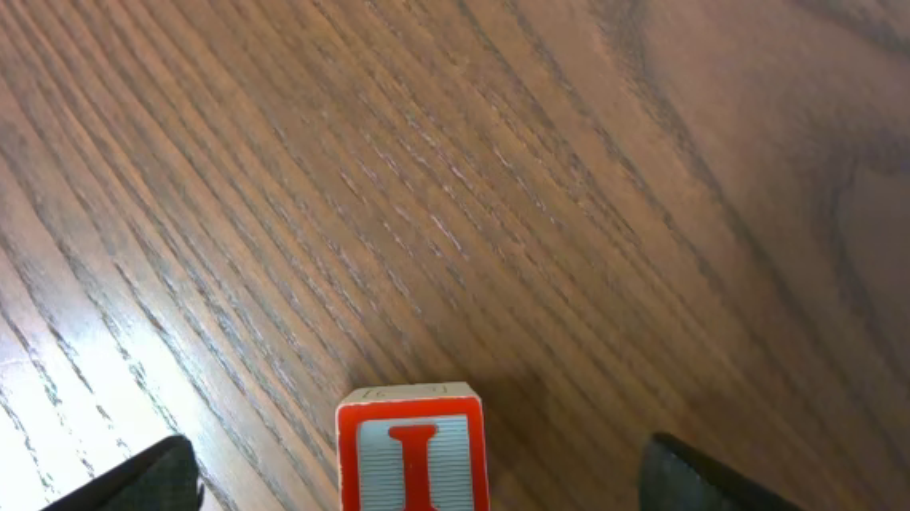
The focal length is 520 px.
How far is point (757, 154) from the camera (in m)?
0.140
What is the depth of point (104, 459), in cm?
13.3
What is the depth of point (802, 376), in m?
0.134
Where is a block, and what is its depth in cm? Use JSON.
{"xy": [409, 425], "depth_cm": 10.2}
